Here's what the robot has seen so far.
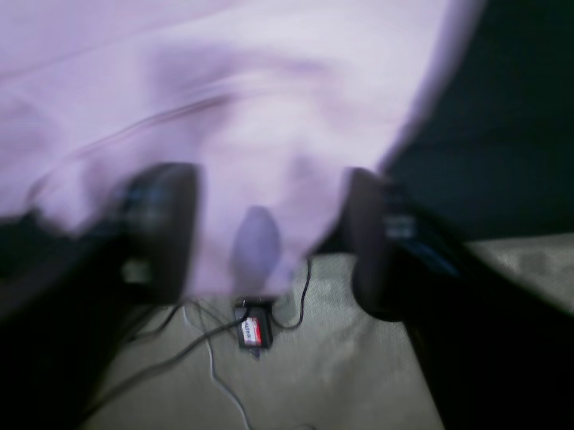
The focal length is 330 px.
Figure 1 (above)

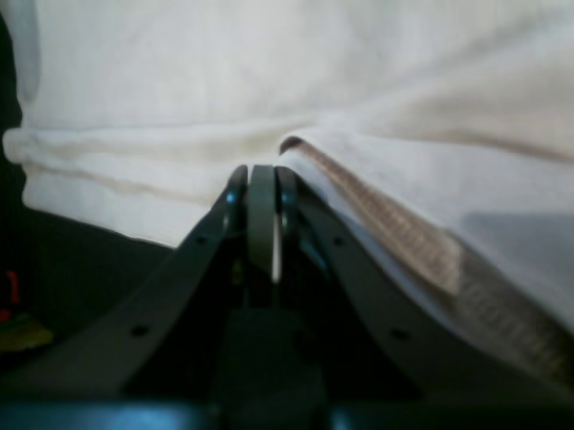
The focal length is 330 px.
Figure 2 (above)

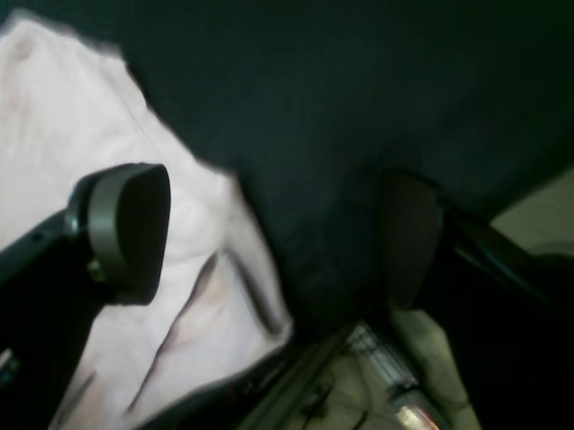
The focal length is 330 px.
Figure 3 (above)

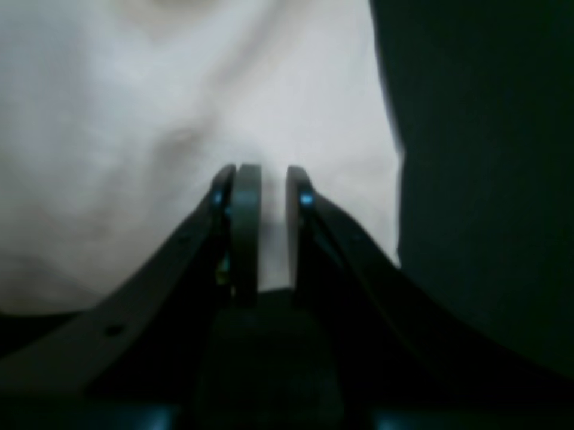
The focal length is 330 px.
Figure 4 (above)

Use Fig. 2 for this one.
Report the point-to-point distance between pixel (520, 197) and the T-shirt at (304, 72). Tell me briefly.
Roughly 10.9 cm.
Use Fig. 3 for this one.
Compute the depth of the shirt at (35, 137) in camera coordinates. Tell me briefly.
The camera is 32.2 cm from the shirt at (35, 137).
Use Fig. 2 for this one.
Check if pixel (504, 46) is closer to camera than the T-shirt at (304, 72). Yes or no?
Yes
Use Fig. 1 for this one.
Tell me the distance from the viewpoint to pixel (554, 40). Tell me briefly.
Somewhere near 16.0 cm.
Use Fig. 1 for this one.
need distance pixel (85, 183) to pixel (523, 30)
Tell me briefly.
Roughly 25.8 cm.
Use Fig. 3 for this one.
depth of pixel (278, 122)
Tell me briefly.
It's 20.0 cm away.
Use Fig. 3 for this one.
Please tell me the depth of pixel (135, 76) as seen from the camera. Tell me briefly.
The depth is 25.0 cm.
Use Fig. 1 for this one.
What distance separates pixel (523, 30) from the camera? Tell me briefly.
It's 16.1 cm away.
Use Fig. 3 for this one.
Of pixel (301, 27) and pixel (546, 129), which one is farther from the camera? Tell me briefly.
Pixel (301, 27), it's more distant.
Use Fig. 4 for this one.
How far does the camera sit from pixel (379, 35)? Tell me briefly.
Approximately 15.3 cm.
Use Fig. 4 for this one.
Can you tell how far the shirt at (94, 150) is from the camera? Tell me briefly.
It's 16.2 cm away.
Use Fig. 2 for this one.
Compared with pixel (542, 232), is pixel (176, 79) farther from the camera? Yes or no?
Yes
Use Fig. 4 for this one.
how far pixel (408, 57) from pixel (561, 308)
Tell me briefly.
I get 14.7 cm.
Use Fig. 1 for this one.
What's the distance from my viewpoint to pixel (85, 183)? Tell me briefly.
Looks like 20.8 cm.
